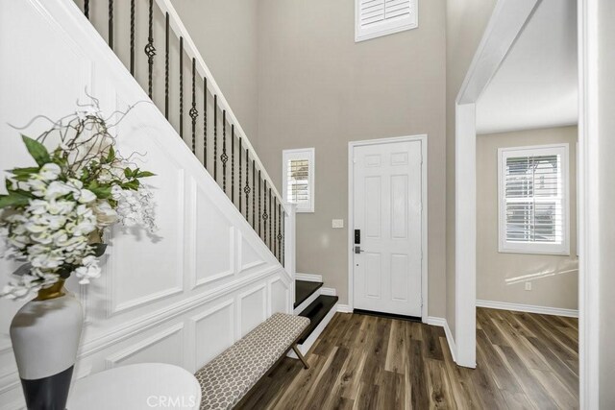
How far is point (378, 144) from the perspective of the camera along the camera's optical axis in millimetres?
3486

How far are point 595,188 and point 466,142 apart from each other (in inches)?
75.2

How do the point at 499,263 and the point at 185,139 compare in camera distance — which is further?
the point at 499,263

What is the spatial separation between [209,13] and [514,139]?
440 cm

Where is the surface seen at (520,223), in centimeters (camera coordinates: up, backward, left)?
(-26, -385, -306)

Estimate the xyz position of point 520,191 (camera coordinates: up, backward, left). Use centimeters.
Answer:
(19, -385, -306)

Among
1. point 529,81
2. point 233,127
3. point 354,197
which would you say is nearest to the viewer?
point 233,127

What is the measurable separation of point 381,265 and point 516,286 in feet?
6.92

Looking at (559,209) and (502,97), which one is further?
(559,209)

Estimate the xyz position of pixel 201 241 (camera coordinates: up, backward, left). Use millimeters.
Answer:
(-230, -1692, 670)

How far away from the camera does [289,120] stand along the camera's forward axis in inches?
155

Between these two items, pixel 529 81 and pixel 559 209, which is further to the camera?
pixel 559 209

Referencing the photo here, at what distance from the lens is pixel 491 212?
396 cm

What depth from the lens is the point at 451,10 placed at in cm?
277

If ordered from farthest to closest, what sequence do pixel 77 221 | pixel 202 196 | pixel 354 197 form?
1. pixel 354 197
2. pixel 202 196
3. pixel 77 221

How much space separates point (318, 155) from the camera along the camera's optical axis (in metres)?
3.77

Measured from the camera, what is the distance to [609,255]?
67 cm

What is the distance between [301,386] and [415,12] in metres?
4.24

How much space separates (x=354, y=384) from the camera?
2.13m

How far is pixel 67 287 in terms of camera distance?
1021 mm

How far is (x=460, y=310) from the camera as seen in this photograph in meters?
2.39

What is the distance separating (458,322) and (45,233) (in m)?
2.82

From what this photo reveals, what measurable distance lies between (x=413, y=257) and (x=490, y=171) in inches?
75.8
